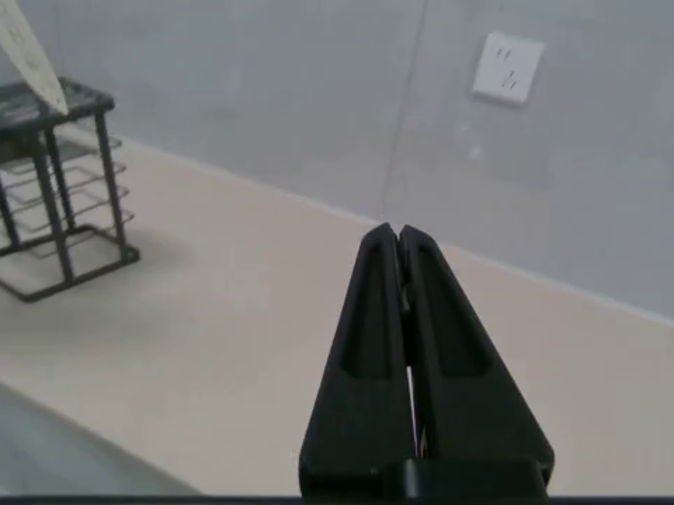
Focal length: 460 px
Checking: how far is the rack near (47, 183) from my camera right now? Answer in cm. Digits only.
50.0
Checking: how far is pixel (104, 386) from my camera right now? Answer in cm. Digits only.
41.0
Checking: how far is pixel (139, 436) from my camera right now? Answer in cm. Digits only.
37.4
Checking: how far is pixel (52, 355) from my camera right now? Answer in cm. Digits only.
43.3
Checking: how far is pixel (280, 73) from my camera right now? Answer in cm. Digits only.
84.5
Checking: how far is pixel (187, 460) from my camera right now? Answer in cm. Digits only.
36.1
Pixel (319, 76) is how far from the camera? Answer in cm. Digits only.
81.7
